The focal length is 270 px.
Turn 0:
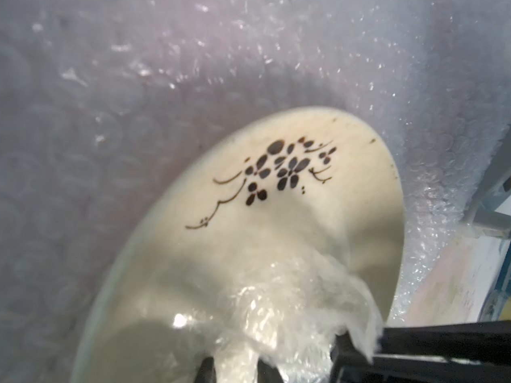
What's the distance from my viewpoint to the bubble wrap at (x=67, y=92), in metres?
0.058 m
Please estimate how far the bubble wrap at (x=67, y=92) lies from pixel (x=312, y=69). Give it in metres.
0.081 m
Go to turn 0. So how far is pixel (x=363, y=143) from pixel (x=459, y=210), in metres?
0.157 m
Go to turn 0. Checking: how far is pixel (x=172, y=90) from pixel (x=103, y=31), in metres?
0.019 m
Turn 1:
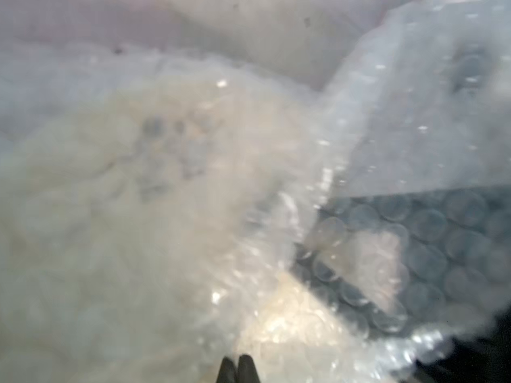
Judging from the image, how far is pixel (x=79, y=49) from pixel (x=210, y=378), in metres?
0.100 m
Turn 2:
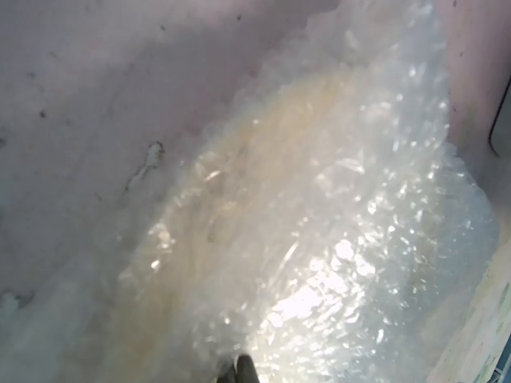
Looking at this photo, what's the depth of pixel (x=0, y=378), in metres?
0.065 m
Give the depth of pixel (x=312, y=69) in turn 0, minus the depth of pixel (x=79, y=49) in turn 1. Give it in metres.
0.042 m
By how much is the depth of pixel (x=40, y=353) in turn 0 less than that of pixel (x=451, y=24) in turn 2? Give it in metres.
0.074 m
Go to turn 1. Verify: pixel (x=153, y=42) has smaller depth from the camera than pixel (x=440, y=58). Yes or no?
yes
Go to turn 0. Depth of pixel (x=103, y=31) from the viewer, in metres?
0.060 m
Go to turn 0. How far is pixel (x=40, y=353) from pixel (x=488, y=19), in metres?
0.290 m
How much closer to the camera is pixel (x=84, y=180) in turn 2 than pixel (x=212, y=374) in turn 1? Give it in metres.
0.026 m
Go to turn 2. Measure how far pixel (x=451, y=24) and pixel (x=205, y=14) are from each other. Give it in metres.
0.128 m
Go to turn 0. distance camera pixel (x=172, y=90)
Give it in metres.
0.072 m
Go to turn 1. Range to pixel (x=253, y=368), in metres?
0.083 m
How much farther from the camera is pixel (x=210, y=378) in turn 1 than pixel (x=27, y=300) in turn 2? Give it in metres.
0.026 m
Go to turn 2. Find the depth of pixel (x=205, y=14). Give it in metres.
0.071 m
